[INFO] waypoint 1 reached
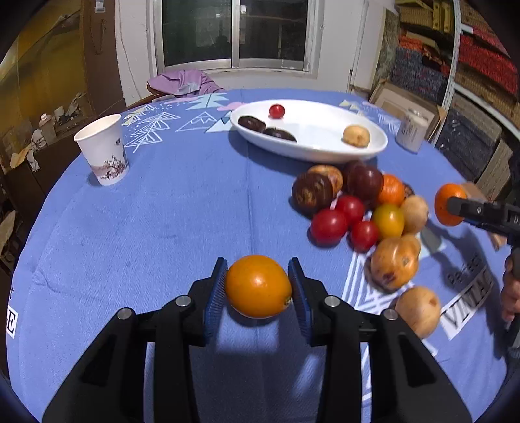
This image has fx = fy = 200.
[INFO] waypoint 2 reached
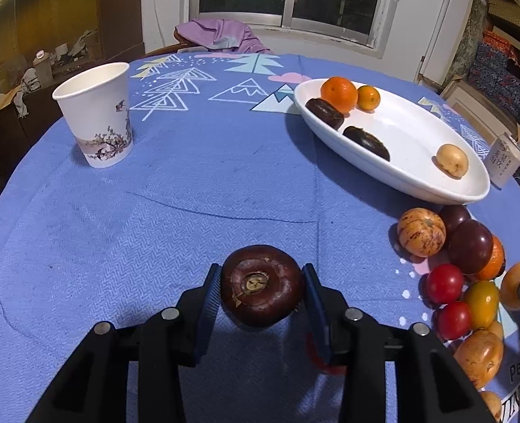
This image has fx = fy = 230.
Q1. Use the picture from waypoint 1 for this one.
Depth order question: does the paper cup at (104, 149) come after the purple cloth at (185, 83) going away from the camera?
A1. nope

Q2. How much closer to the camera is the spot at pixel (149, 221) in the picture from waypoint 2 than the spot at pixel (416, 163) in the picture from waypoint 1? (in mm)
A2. 150

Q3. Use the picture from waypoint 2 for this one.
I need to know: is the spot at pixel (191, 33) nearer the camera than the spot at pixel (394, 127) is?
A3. nope

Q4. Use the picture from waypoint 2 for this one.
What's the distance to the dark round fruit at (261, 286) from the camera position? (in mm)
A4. 106

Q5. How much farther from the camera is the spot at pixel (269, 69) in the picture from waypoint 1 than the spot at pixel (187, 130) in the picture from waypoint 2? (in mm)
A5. 911

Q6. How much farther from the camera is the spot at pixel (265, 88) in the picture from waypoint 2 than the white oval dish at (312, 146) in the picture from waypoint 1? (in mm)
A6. 108

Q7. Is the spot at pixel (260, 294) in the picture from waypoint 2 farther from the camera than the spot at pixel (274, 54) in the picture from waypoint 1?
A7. nope

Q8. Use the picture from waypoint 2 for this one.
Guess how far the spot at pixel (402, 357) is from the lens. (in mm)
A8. 59

